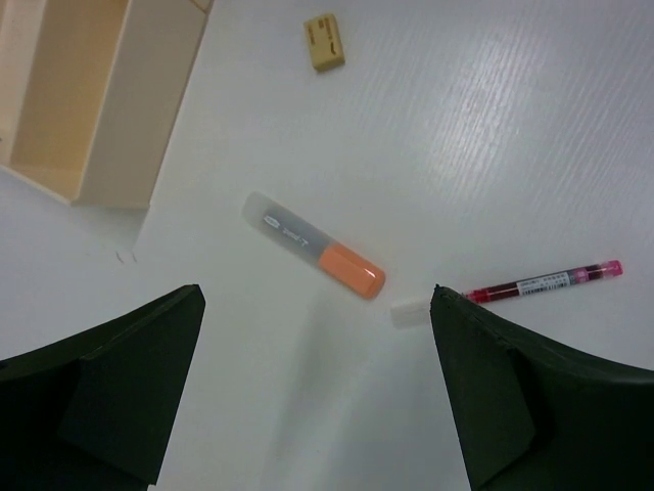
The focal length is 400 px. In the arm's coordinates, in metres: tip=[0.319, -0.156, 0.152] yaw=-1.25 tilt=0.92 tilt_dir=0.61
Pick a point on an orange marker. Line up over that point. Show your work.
Orange marker: at (315, 248)
Going straight down, the gripper lands at: (391, 271)
Offset right in the image ~ -0.056 m
Offset up in the image ~ 0.016 m
Image right, in the arm's axes = (cos(yaw), sin(yaw)) = (cos(-1.25), sin(-1.25)) = (0.315, -0.949)
Image up, in the arm's axes = (-sin(yaw), cos(yaw)) = (0.949, 0.315)
Move = offset right * image right + offset up * image up = -0.056 * (0.315, -0.949) + 0.016 * (0.949, 0.315) = (-0.002, 0.058) m
Target = tip + move = (0.319, -0.156) + (-0.002, 0.058) = (0.317, -0.098) m
Length of the move = sqrt((-0.002)**2 + 0.058**2) = 0.058 m
Lined up already (within 0.02 m)? 0.058 >= 0.02, so no
